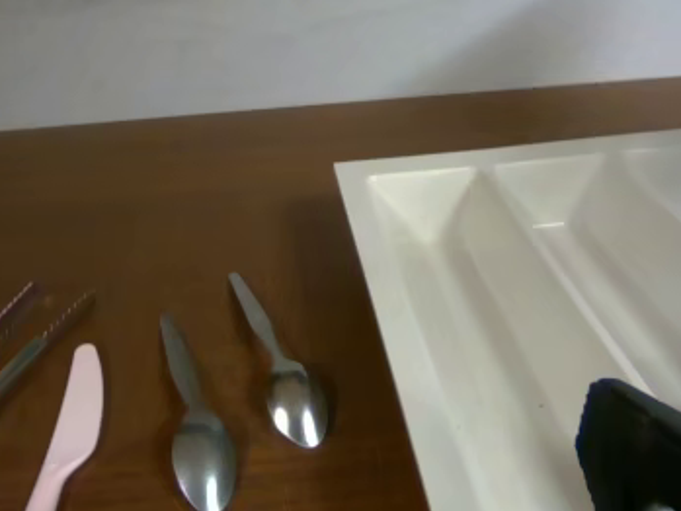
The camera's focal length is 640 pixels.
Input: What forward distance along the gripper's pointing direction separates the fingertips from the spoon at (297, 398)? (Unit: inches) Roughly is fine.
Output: 6
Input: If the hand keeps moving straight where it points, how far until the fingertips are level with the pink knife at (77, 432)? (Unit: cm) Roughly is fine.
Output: 15
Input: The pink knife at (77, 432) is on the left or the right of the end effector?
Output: left
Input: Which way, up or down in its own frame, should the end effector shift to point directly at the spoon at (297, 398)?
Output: down
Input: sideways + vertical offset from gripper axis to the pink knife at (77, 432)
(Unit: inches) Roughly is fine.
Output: left: 4; down: 6
